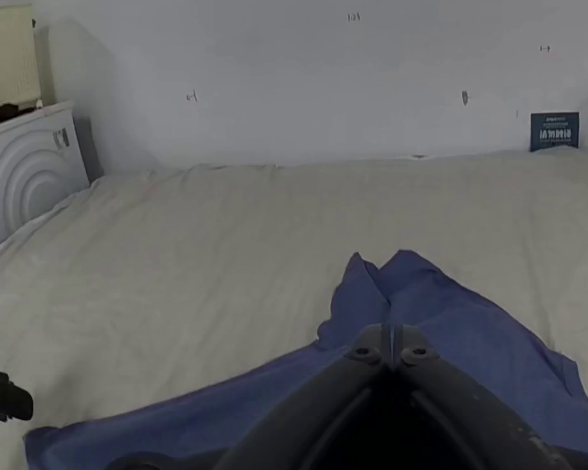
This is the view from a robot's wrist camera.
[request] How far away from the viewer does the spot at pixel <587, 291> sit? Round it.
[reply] Around 39 cm
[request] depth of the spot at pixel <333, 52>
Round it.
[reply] Around 105 cm
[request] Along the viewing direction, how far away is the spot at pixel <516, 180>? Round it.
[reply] Around 75 cm
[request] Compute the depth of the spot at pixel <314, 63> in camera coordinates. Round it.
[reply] Around 109 cm
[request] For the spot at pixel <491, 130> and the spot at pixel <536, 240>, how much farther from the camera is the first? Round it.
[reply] Around 48 cm
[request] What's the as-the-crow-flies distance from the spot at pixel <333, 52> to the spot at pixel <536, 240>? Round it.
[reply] Around 85 cm
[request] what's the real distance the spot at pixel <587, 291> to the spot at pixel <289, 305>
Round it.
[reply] Around 43 cm
